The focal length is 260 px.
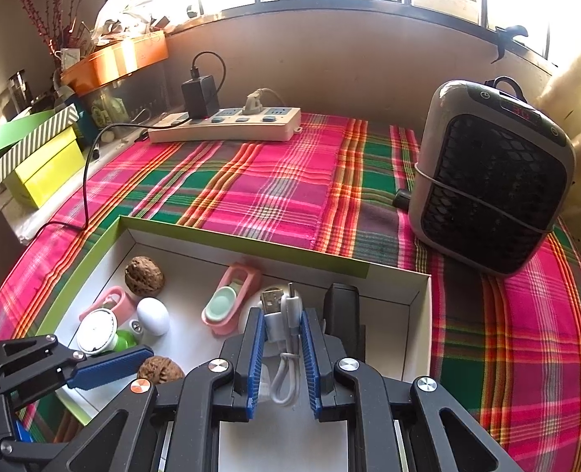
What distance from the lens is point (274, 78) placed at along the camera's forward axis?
0.437 m

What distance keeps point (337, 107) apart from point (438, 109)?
0.345 metres

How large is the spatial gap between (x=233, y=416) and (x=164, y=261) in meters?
0.160

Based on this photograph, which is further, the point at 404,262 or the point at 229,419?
the point at 404,262

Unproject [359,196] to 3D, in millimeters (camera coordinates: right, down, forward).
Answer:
(66, -38, 238)

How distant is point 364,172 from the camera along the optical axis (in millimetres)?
268

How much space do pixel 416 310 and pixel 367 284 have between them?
0.035 metres

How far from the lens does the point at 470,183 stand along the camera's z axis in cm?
13.3

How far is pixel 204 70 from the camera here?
0.458 metres

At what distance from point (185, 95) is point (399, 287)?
1.261ft

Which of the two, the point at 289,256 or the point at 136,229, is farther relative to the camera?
the point at 136,229

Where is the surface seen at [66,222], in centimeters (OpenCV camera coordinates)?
(-30.1, -2.5, 24.9)

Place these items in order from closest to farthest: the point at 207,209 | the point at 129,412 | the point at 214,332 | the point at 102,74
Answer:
the point at 129,412, the point at 214,332, the point at 207,209, the point at 102,74

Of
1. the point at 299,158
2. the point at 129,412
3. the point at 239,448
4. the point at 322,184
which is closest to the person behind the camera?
the point at 129,412

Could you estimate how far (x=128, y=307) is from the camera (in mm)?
154

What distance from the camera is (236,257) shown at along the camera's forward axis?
0.171 m

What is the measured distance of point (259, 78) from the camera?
44.6 centimetres

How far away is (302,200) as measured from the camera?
236 millimetres

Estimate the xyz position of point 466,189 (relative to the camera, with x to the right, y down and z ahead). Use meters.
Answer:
(0.115, -0.032, 0.137)

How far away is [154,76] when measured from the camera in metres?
0.448

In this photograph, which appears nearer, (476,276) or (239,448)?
(239,448)

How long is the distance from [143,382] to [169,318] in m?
0.101

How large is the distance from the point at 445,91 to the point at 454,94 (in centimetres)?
1.0
